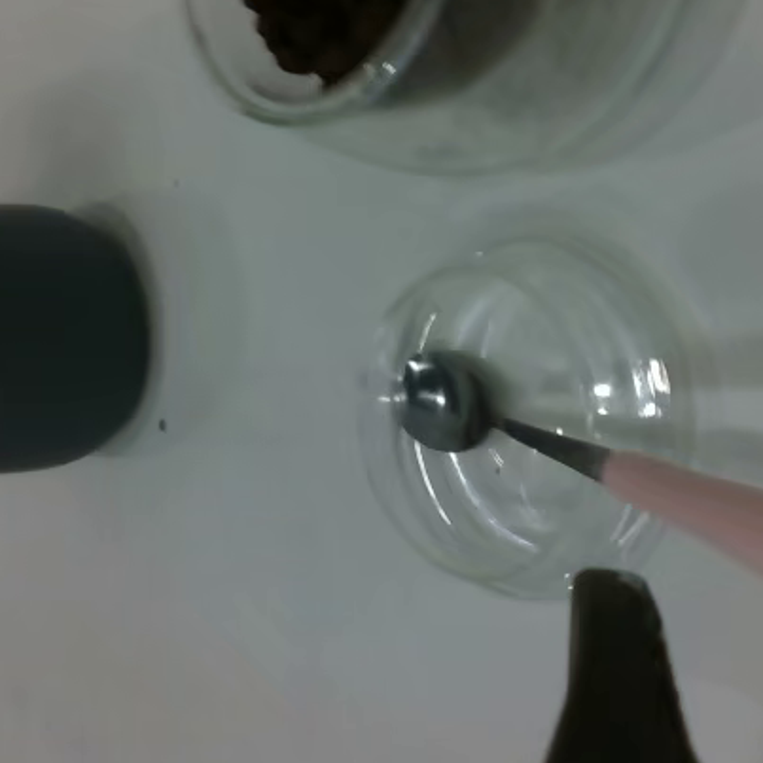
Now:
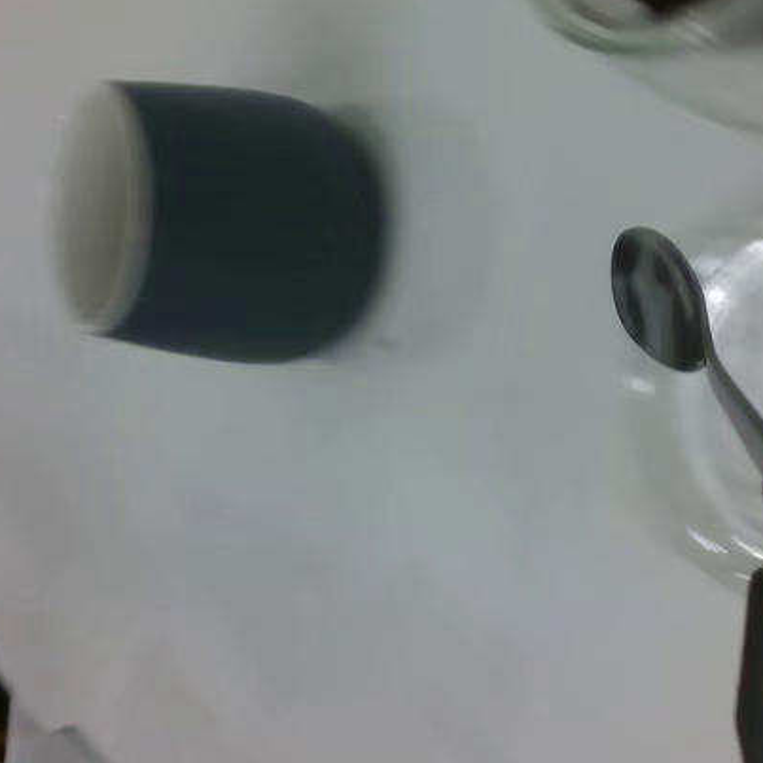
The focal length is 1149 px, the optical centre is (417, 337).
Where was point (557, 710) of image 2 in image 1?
[380, 749]
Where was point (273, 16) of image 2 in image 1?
[10, 128]
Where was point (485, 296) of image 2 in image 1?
[252, 365]
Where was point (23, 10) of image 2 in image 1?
out of view
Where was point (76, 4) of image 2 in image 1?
out of view
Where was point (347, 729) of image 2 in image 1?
out of view
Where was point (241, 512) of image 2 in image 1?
[52, 625]
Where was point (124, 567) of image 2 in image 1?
out of view
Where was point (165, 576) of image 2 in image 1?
out of view
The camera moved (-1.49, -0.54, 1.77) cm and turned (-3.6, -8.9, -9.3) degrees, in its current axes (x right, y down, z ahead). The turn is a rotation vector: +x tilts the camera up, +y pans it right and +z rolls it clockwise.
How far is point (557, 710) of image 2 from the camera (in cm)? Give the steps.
In image 1: (380, 749)
Lens distortion: small
With the camera's turn undone = (380, 749) rotated by (3.6, 8.9, 9.3) degrees = (498, 674)
Disparity in x = 498 - 557 = -59 px
Pixels from centre = 498 - 417 = 81 px
Depth = (focal length × move right - pixels from centre × move ahead) / disparity = (1149 × (-1.49) - 81 × 1.77) / (-59) = (-1712.01 - 143.37) / (-59) = -1855.38 / (-59) = 31.4 cm
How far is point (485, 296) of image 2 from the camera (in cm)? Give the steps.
In image 1: (252, 365)
Lens distortion: small
With the camera's turn undone = (252, 365) rotated by (3.6, 8.9, 9.3) degrees = (434, 281)
Disparity in x = 434 - 485 = -51 px
Pixels from centre = 434 - 417 = 17 px
Depth = (focal length × move right - pixels from centre × move ahead) / disparity = (1149 × (-1.49) - 17 × 1.77) / (-51) = (-1712.01 - 30.09) / (-51) = -1742.1 / (-51) = 34.2 cm
